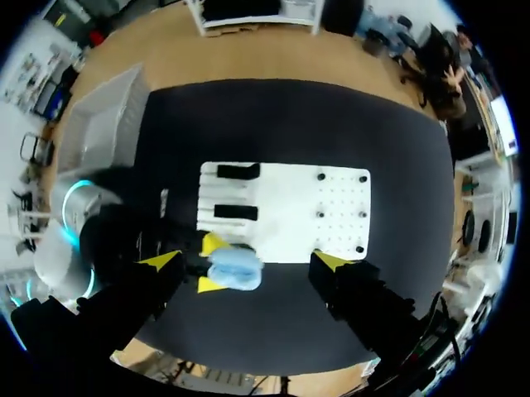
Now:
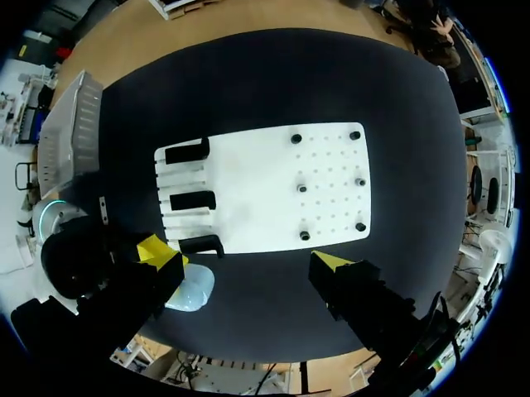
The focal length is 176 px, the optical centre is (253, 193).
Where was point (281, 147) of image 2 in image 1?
[309, 181]
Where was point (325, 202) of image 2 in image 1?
[336, 227]
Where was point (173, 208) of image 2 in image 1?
[215, 216]
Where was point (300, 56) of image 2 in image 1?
[331, 110]
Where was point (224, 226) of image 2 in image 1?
[254, 237]
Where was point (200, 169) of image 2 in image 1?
[243, 188]
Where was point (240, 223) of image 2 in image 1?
[268, 236]
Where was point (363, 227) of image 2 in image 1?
[362, 250]
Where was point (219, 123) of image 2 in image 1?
[260, 151]
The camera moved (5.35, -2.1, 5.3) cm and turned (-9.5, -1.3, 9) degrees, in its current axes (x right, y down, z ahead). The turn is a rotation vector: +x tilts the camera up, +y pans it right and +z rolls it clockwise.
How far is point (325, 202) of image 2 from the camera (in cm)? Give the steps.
Match in image 1: (336, 227)
Lens distortion: too large to triangulate
Estimated depth: about 20.7 cm
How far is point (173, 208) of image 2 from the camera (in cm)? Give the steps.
Match in image 1: (215, 216)
Lens distortion: too large to triangulate
Estimated depth: about 20.6 cm
